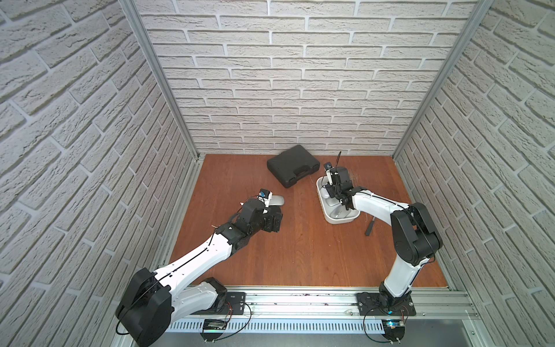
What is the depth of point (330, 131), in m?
1.15
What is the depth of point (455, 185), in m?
0.82
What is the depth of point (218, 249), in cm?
52.8
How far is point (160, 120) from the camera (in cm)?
92.0
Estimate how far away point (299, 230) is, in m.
0.94
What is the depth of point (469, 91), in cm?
77.0
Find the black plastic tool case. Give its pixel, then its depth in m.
(289, 166), 1.112 m
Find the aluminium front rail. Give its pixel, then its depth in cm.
(263, 303), 76.5 cm
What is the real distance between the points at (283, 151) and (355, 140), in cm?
41.6
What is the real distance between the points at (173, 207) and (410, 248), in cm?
101.4
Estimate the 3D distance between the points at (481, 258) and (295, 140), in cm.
91.5
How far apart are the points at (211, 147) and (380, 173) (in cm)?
97.5
